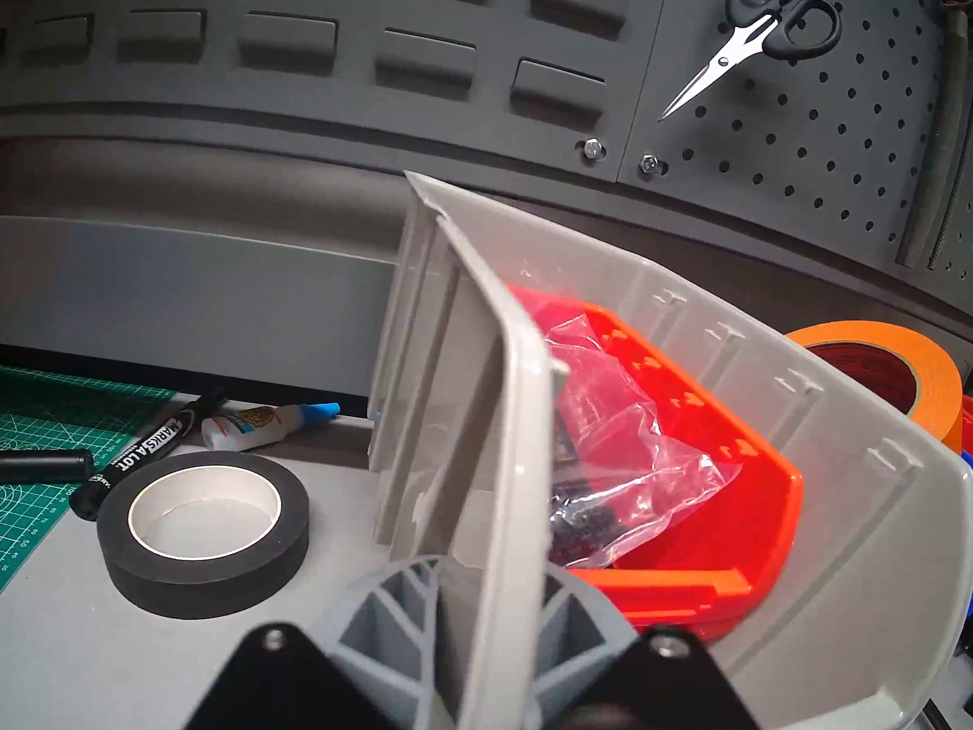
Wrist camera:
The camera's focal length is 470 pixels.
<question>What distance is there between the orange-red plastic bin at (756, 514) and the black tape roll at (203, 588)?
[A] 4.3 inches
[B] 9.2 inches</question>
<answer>B</answer>
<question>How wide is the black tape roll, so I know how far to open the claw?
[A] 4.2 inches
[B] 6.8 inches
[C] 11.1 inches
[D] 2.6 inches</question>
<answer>A</answer>
